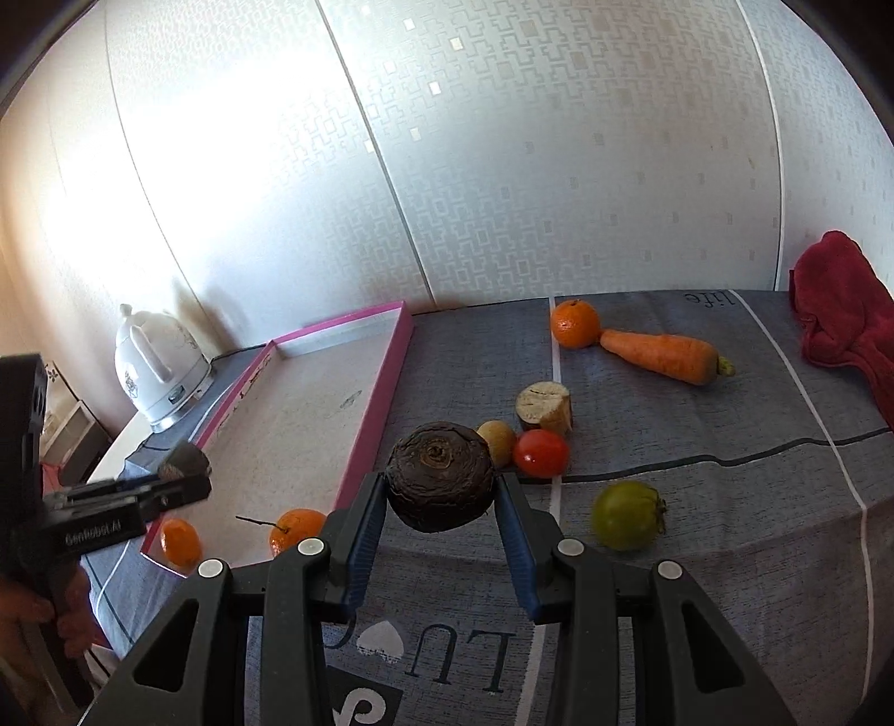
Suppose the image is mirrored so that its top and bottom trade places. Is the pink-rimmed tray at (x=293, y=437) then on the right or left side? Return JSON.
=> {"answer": "left"}
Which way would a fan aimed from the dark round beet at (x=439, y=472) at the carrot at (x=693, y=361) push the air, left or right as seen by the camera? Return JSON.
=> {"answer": "right"}
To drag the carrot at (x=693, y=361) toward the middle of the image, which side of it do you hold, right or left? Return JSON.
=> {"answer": "left"}
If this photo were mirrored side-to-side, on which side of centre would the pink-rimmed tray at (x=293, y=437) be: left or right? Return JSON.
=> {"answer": "right"}
